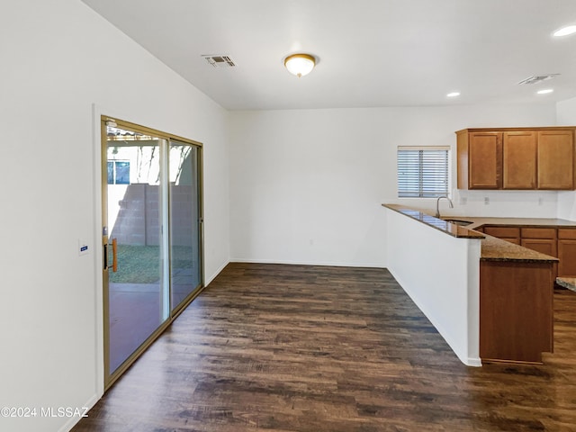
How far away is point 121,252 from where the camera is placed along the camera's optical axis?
97.9 inches

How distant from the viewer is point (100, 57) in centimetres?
211

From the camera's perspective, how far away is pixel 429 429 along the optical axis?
5.90 ft

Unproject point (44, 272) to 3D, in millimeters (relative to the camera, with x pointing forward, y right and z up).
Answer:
(1682, -1437, -332)

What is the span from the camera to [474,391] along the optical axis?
83.9 inches

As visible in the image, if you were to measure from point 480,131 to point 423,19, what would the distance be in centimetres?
307

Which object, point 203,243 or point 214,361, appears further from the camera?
point 203,243

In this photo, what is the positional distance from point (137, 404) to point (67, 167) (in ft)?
5.58

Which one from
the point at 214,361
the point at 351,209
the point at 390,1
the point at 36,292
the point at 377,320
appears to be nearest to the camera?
the point at 36,292

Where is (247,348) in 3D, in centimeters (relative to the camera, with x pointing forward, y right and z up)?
(271, -38, -126)

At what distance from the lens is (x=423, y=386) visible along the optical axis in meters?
2.19

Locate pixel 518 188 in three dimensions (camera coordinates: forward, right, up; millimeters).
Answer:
(4559, 3693, 439)

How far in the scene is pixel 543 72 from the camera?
134 inches

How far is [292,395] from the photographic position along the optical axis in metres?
2.11

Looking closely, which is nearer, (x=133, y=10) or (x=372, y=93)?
(x=133, y=10)

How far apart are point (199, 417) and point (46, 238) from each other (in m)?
1.50

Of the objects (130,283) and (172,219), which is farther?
(172,219)

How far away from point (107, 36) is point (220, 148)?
2.77 m

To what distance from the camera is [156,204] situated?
3.01 m

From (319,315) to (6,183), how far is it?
297 centimetres

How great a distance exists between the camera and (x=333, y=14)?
2197 mm

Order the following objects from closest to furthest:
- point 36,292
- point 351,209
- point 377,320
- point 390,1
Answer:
point 36,292, point 390,1, point 377,320, point 351,209

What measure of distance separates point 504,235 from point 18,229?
546 centimetres
